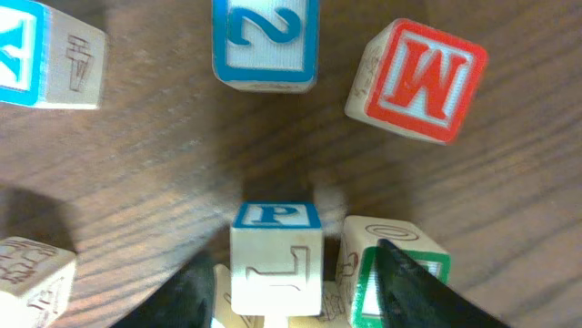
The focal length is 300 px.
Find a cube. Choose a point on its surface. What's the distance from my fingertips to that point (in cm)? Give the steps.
Where the fingertips would meet: at (287, 271), depth ≈ 9.5 cm
Cube: at (275, 229), depth ≈ 9.2 cm
Forward = object depth − fingertip depth = 9.2 − 9.5 = -0.3 cm
Right of the fingertips ≈ -0.4 cm
Down from the fingertips ≈ -1.4 cm
Total distance = √(forward² + right² + down²) = √((-0.3)² + (-0.4)² + (-1.4)²) = 1.5 cm
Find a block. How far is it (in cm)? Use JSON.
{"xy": [421, 68], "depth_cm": 8.7}
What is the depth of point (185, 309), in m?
0.069
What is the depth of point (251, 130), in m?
0.120
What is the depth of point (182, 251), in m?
0.127
